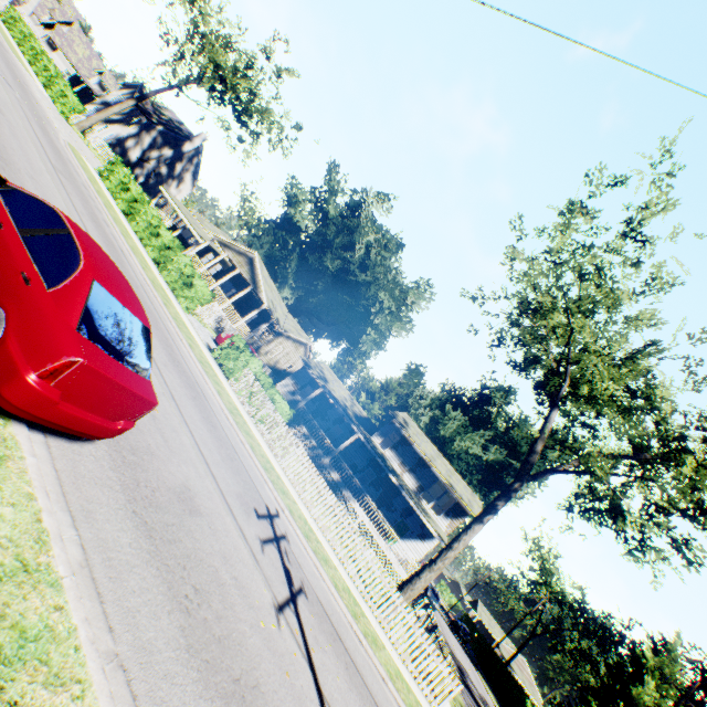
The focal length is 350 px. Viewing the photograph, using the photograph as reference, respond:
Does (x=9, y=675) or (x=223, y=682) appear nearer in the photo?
(x=9, y=675)

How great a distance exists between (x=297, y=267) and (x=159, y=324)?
6264 cm

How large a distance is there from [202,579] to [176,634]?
3.78 feet

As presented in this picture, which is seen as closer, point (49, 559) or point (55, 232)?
point (49, 559)

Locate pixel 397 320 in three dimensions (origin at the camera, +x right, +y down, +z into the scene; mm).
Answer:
(7599, -5675, 61562)

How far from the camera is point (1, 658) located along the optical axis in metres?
2.45

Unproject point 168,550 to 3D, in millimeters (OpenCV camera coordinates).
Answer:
(-2625, 2798, 5016)

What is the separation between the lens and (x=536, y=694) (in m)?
66.3

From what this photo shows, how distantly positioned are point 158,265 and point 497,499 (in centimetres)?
2271

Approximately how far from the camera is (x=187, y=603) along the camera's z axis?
15.3 feet

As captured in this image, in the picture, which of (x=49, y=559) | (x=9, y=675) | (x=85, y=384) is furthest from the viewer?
(x=85, y=384)

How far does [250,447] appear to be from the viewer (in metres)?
12.7

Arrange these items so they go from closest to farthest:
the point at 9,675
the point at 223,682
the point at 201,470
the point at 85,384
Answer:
the point at 9,675 < the point at 85,384 < the point at 223,682 < the point at 201,470

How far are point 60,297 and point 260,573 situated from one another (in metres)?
6.12

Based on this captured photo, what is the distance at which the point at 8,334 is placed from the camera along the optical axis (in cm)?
360

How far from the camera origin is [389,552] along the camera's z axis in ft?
81.6

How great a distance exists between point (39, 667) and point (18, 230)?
15.1 feet

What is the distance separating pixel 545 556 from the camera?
51.6 metres

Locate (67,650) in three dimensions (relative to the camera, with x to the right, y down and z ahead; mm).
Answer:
(-2316, 2406, 2867)

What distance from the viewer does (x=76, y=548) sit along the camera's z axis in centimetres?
371

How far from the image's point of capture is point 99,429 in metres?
4.40

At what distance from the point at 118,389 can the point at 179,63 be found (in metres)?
43.6

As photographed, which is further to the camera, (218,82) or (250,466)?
(218,82)
